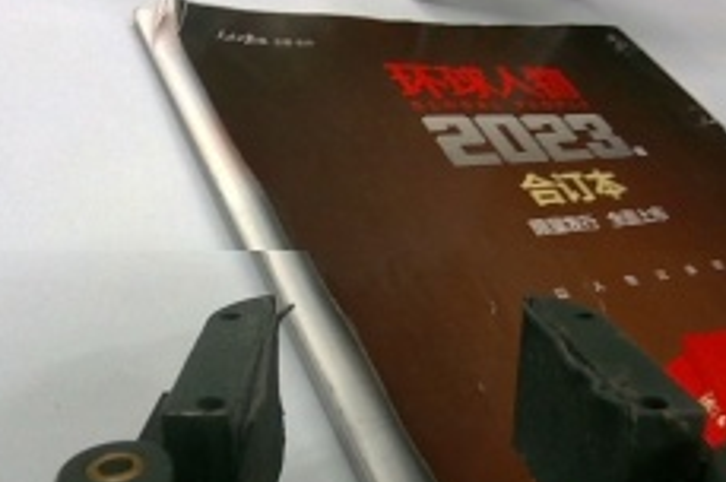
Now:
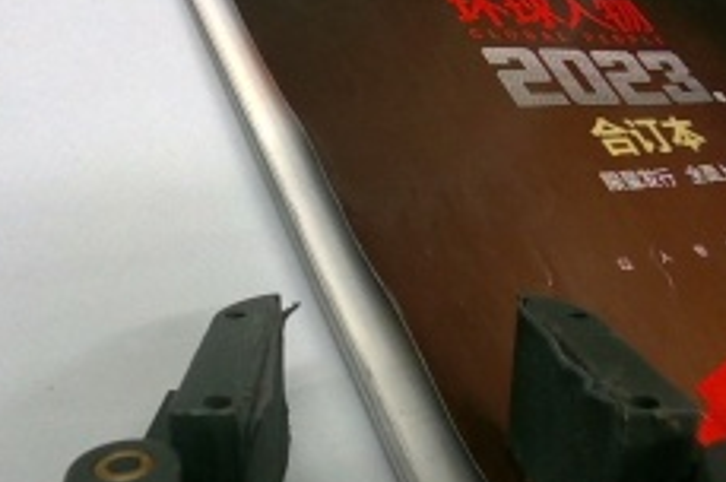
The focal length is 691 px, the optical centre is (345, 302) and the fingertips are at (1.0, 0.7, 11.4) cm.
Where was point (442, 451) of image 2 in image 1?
[396, 455]
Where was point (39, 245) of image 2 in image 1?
[39, 289]
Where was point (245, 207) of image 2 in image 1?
[218, 256]
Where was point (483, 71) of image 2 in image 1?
[424, 137]
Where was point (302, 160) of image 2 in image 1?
[265, 217]
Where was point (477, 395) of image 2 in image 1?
[432, 406]
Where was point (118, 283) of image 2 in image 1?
[111, 318]
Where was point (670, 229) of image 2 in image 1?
[600, 264]
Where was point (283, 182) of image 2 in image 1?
[249, 236]
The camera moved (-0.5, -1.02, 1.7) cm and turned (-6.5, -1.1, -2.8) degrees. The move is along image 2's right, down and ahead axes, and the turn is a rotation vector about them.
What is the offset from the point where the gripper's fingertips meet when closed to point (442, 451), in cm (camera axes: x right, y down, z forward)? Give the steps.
Same point in image 1: (396, 455)
Lens distortion: small
With the camera's turn undone = (396, 455) rotated by (6.5, 1.1, 2.8) degrees = (403, 377)
Disparity in y = 377 - 451 = -74 px
Pixels from centre = 377 - 302 = 75 px
Depth = (focal length * move down - pixels from centre * move ahead) / disparity = (691 * (-1.02) - 75 * 1.7) / (-74) = (-704.82 - 127.5) / (-74) = -832.32 / (-74) = 11.2 cm
Right of the camera = (x - centre x) * depth / focal length = (442 - 345) * 11.2 / 691 = 1.6 cm
Down from the camera = (y - centre y) * depth / focal length = (451 - 302) * 11.2 / 691 = 2.4 cm
Offset = (right, down, depth) - fingertips = (1.6, 2.4, 11.2) - (1.0, 0.7, 11.4) = (0.6, 1.7, -0.2) cm
Between the fingers? maybe
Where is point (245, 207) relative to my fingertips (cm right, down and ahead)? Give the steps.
Same point in image 1: (218, 256)
Lens distortion: small
With the camera's turn undone = (218, 256) rotated by (6.5, 1.1, 2.8) degrees = (234, 171)
Disparity in y = 171 - 207 = -36 px
Pixels from centre = 171 - 302 = -131 px
Depth = (focal length * move down - pixels from centre * move ahead) / disparity = (691 * (-1.02) - (-131) * 1.7) / (-36) = (-704.82 - (-222.7)) / (-36) = -482.12 / (-36) = 13.4 cm
Right of the camera = (x - centre x) * depth / focal length = (245 - 345) * 13.4 / 691 = -1.9 cm
Down from the camera = (y - centre y) * depth / focal length = (207 - 302) * 13.4 / 691 = -1.8 cm
Offset = (right, down, depth) - fingertips = (-1.9, -1.8, 13.4) - (1.0, 0.7, 11.4) = (-2.9, -2.5, 2.0) cm
Between the fingers? no
